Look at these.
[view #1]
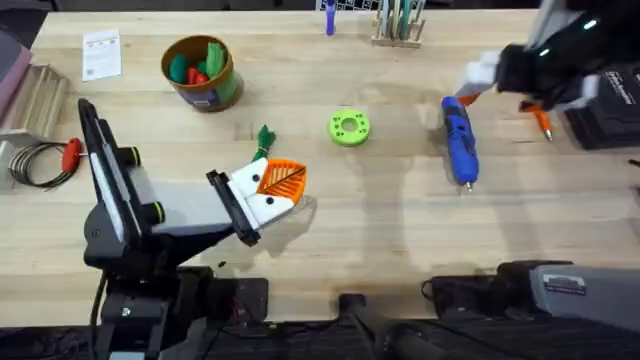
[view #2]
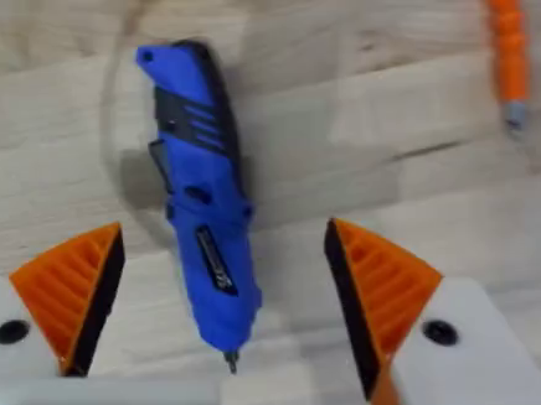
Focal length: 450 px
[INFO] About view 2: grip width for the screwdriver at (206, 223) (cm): 5.1
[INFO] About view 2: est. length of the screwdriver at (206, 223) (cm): 21.8
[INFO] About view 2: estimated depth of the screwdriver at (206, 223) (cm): 27.7
